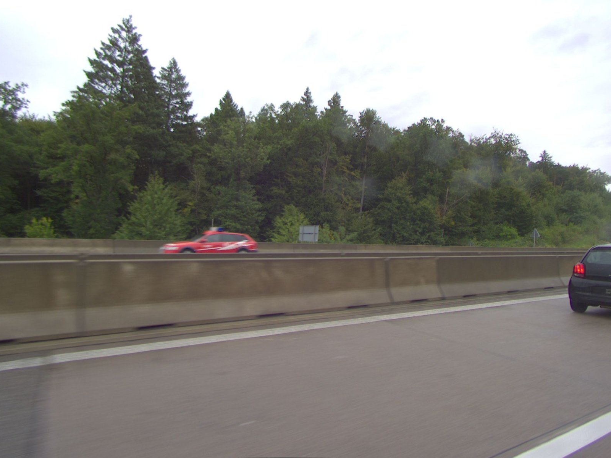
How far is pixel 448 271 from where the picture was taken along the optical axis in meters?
9.69

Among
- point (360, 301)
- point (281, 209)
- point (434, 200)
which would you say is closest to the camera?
point (360, 301)

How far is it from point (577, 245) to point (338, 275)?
13.8 ft

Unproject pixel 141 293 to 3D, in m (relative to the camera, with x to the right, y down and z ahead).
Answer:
(-2.51, 0.95, 5.63)

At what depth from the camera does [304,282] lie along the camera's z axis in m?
7.30

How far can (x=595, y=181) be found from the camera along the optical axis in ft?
20.7

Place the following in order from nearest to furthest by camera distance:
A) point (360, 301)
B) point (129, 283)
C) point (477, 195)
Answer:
point (129, 283)
point (360, 301)
point (477, 195)

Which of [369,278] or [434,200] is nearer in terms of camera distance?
[369,278]

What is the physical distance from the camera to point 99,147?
3987cm

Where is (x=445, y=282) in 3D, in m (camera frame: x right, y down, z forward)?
(3.46, 1.28, 9.54)

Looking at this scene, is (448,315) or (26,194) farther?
(26,194)

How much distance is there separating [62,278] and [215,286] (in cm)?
225

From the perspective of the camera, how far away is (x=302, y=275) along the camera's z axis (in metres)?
7.28

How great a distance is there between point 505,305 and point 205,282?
5.59 metres

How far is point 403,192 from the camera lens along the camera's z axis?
68.1 meters

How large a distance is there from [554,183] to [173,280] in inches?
265

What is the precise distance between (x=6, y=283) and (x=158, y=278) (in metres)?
1.92

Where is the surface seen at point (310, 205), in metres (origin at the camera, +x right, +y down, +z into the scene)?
(0.73, -3.90, 64.73)

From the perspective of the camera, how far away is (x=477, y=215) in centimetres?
7977

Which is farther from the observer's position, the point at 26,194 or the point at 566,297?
the point at 26,194

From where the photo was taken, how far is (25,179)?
60.7 metres

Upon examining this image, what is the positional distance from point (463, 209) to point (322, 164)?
26269 millimetres

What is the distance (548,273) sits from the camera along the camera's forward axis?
6.74m
